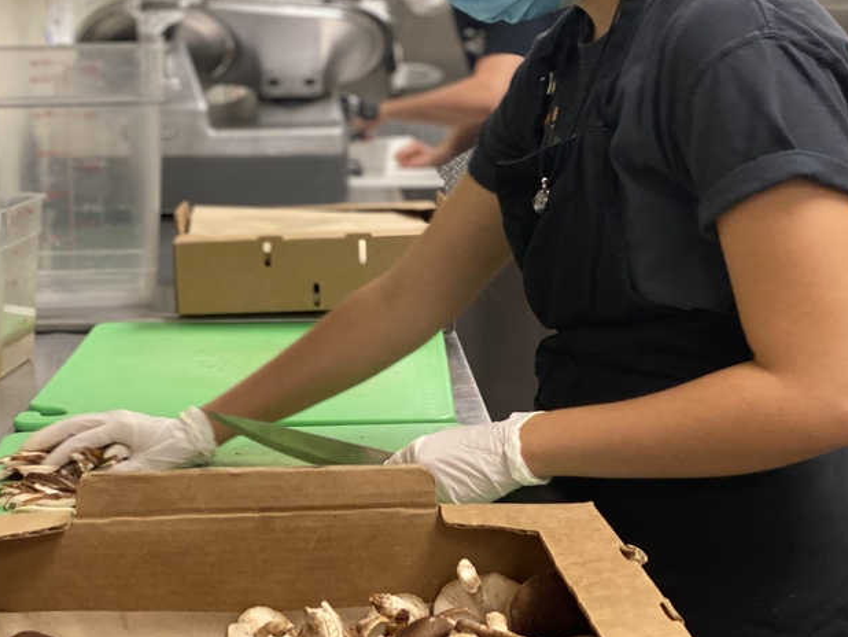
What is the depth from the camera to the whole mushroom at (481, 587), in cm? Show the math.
Edges: (441, 587), (509, 617)
Physical span across the view: about 5.5 cm
Apparent span = sqrt((509 - 441)^2 + (617 - 587)^2) = 74 px
Focal length: about 1220 px
Depth = focal length * physical span / apparent span = 1220 * 5.5 / 74 = 90.7 cm
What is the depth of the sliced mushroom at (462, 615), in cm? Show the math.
Edges: (432, 613), (484, 616)
Physical span across the view: about 3.6 cm
Apparent span = sqrt((484 - 432)^2 + (616 - 613)^2) = 52 px
Depth = focal length * physical span / apparent span = 1220 * 3.6 / 52 = 84.5 cm
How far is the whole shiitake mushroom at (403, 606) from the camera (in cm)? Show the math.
Edges: (372, 606), (429, 607)
Physical span across the view: about 4.1 cm
Apparent span = sqrt((429 - 372)^2 + (607 - 606)^2) = 57 px
Depth = focal length * physical span / apparent span = 1220 * 4.1 / 57 = 87.8 cm
